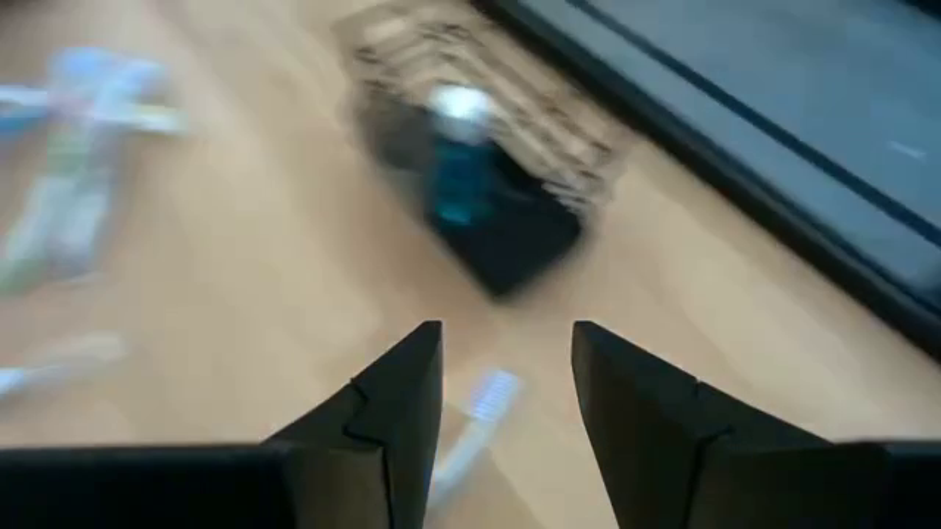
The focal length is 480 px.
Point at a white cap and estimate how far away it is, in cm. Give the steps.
Position in the image: (459, 102)
Edge pixels: (456, 140), (462, 86)
Apparent size = √((462 − 456)² + (140 − 86)²) = 54 px
Actual size ≈ 2.8 cm
Depth = focal length × actual size / apparent size = 480 × 2.8 / 54 = 24.9 cm
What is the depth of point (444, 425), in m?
0.252
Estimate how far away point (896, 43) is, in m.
1.854
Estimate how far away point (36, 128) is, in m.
0.347
